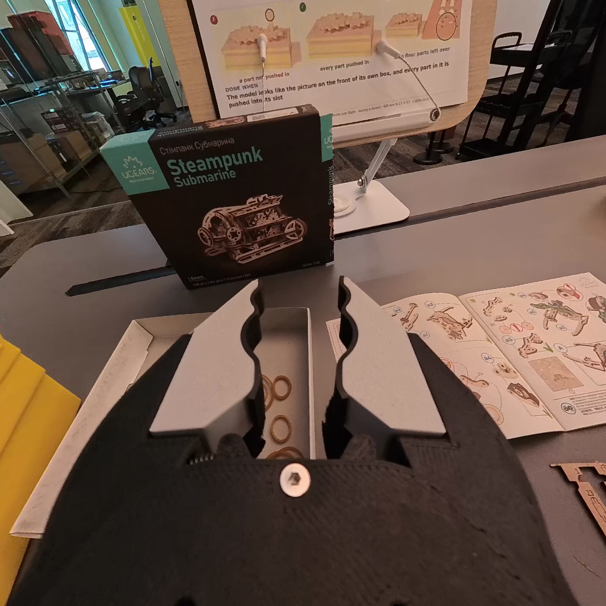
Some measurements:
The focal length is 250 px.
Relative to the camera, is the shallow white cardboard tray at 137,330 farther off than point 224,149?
yes
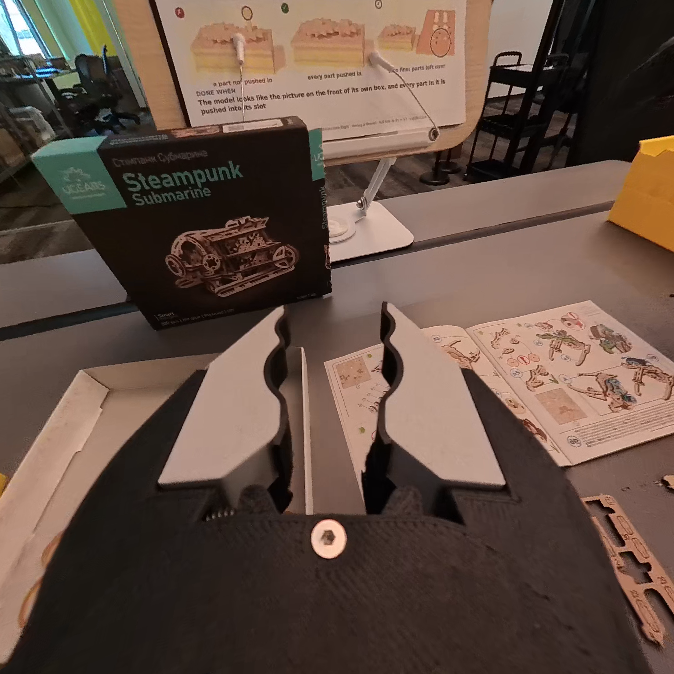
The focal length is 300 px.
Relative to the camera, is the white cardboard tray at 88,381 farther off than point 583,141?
no
